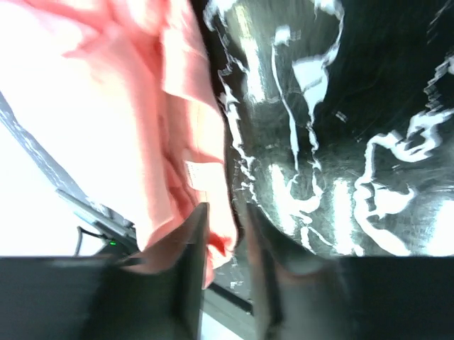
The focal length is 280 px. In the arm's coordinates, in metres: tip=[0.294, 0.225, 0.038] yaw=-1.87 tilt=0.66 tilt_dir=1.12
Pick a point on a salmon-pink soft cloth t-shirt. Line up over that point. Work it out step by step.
Salmon-pink soft cloth t-shirt: at (104, 78)
Where the gripper would land: (257, 177)
Offset right in the image ~ -0.052 m
Offset up in the image ~ 0.066 m
Image right, in the arm's axes = (cos(yaw), sin(yaw)) = (cos(-1.87), sin(-1.87)) = (-0.295, -0.956)
Image up, in the arm's axes = (-sin(yaw), cos(yaw)) = (0.956, -0.295)
Move = offset right * image right + offset up * image up = -0.052 * (-0.295, -0.956) + 0.066 * (0.956, -0.295) = (0.078, 0.030) m
New position = tip + move = (0.294, 0.225) + (0.078, 0.030) = (0.372, 0.255) m
Length of the move = sqrt(0.078**2 + 0.030**2) = 0.084 m
Lined up to begin with (within 0.02 m)? 0.084 >= 0.02, so no
